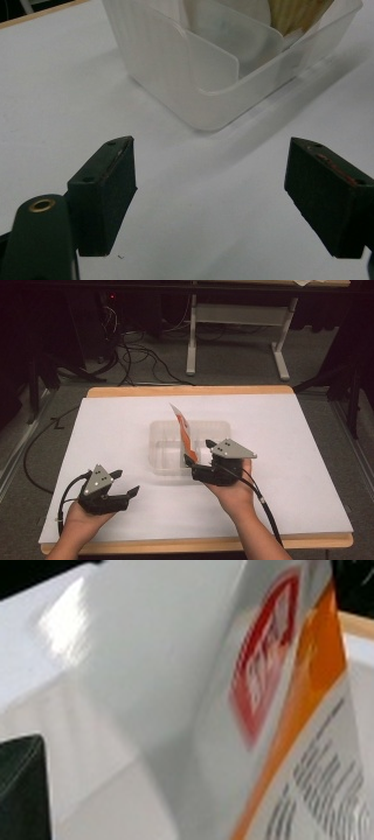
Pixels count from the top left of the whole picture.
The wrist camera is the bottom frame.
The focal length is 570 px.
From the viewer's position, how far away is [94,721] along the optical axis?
255 mm

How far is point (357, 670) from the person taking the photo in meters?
0.238

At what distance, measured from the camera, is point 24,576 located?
133.8cm

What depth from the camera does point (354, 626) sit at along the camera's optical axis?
0.495m

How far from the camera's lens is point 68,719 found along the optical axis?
0.242m

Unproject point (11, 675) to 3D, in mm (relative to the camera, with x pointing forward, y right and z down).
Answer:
(415, -128, -17)

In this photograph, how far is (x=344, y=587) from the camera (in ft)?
6.116

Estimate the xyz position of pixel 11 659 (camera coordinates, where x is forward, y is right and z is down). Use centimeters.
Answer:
(43.4, -13.4, -3.0)

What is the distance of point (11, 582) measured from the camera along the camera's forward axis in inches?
51.57

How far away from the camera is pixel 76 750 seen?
248 mm

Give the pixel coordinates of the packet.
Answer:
(271, 791)
